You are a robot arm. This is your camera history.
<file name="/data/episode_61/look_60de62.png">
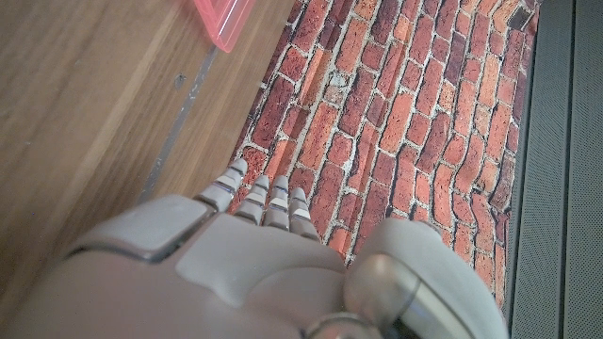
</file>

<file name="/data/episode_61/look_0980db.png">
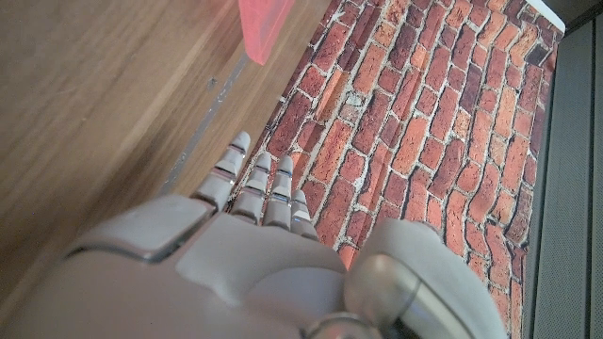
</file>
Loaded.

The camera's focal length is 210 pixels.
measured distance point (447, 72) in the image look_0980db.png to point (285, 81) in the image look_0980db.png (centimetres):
55.9
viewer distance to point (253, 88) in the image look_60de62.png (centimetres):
49.1
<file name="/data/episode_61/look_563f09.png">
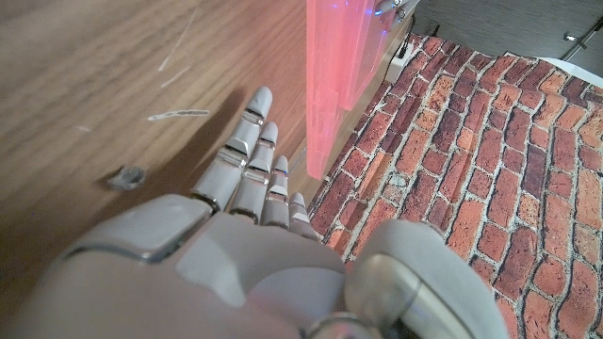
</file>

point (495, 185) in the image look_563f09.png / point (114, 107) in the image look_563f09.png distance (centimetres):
84.1
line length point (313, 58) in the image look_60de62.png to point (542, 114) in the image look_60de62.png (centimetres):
160.6
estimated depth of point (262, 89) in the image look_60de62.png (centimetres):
54.8
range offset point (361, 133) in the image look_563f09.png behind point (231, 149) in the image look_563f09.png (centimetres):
60.6
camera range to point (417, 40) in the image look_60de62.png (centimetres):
67.8
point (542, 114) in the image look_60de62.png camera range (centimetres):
129.8
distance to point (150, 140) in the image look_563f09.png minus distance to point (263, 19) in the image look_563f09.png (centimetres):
-3.3
